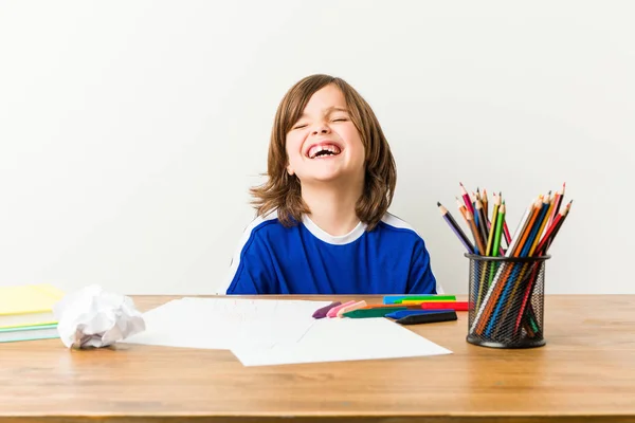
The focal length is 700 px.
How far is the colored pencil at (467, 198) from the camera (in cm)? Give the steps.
Opposite edges: (460, 182), (472, 215)
Real span parallel to the image plane ≈ 4.0 cm
Apparent span = sqrt((472 - 460)^2 + (215 - 182)^2) = 35 px
Depth = focal length * real span / apparent span = 700 * 4.0 / 35 = 80.0 cm
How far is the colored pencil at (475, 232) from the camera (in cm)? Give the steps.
Opposite edges: (467, 210), (483, 255)
Real span parallel to the image plane ≈ 5.3 cm
Apparent span = sqrt((483 - 467)^2 + (255 - 210)^2) = 48 px
Depth = focal length * real span / apparent span = 700 * 5.3 / 48 = 77.3 cm
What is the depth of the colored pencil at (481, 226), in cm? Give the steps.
Opposite edges: (473, 201), (484, 255)
Real span parallel to the image plane ≈ 6.1 cm
Apparent span = sqrt((484 - 473)^2 + (255 - 201)^2) = 55 px
Depth = focal length * real span / apparent span = 700 * 6.1 / 55 = 77.6 cm
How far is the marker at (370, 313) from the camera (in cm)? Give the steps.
Opposite edges: (344, 313), (405, 310)
Real span parallel to the image plane ≈ 8.4 cm
Apparent span = sqrt((405 - 344)^2 + (313 - 310)^2) = 61 px
Depth = focal length * real span / apparent span = 700 * 8.4 / 61 = 96.4 cm
